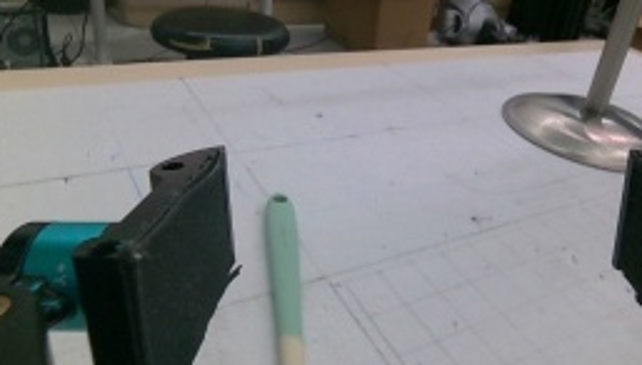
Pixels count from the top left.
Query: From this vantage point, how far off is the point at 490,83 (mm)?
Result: 522 millimetres or so.
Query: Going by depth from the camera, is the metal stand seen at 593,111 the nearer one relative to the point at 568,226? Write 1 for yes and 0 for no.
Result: 0
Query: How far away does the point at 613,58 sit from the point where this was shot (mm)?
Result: Roughly 406 millimetres.
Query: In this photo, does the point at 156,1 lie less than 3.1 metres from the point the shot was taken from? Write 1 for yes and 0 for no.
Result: 1
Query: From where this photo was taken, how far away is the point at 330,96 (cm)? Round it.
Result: Its depth is about 45 centimetres.
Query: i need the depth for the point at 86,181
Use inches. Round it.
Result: It's 12 inches away.
